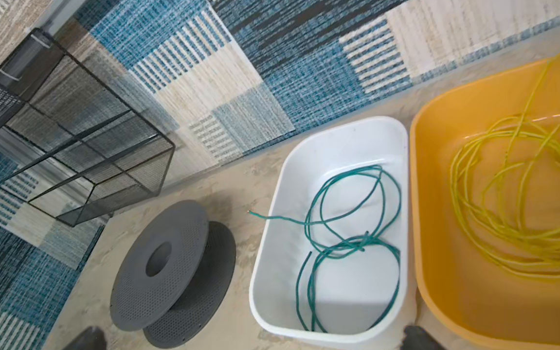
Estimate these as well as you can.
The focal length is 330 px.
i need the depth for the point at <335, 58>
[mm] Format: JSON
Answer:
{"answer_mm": 523}
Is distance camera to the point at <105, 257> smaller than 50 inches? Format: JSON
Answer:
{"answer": true}
